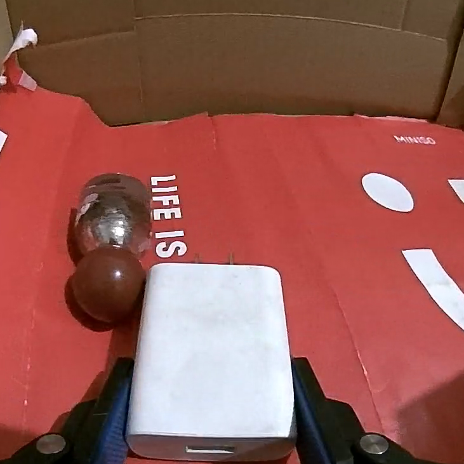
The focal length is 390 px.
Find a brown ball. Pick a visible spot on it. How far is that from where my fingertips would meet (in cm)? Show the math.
Where the fingertips would meet: at (208, 371), depth ≈ 13.1 cm
Brown ball: at (109, 277), depth ≈ 12.8 cm
Forward = object depth - fingertip depth = 12.8 - 13.1 = -0.3 cm
Right of the fingertips ≈ -3.3 cm
Down from the fingertips ≈ -3.2 cm
Distance = sqrt(forward^2 + right^2 + down^2) = sqrt((-0.3)^2 + (-3.3)^2 + (-3.2)^2) = 4.6 cm
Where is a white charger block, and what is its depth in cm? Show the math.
Location: (211, 377)
Edge pixels: (135, 360), (290, 365)
Size in pixels = sqrt((290 - 135)^2 + (365 - 360)^2) = 155 px
True size ≈ 4.3 cm
Depth = focal length * true size / size in pixels = 390 * 4.3 / 155 = 10.8 cm
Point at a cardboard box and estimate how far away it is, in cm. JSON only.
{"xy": [162, 7], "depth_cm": 17.4}
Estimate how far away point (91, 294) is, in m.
0.128
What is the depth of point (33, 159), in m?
0.164
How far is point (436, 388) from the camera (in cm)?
12.5
